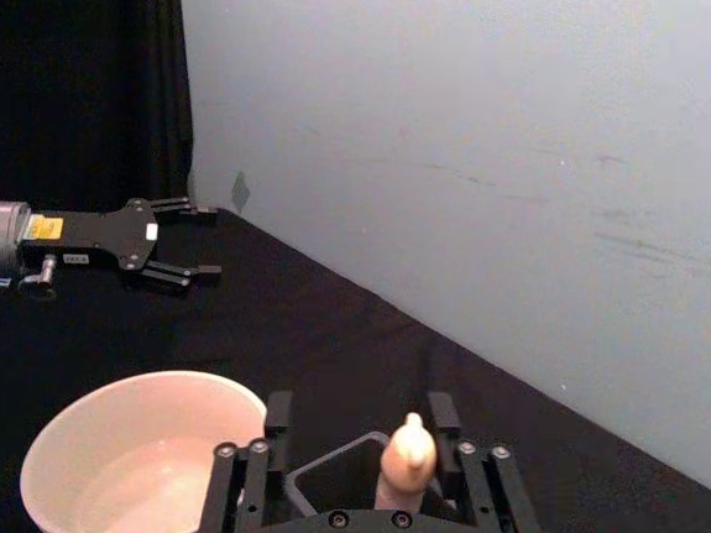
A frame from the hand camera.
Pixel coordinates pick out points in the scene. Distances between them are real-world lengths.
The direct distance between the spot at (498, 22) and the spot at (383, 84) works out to 6 inches.
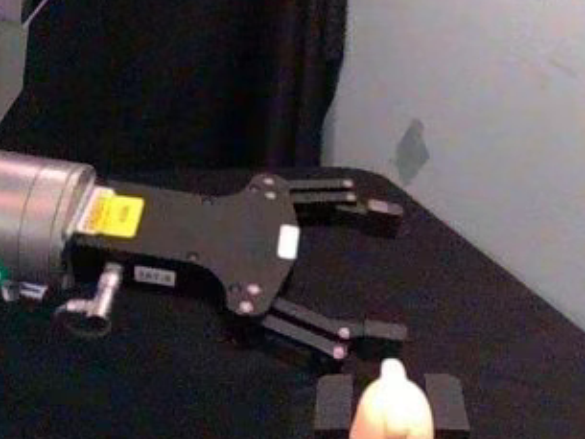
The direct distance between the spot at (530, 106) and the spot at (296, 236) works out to 14 inches.
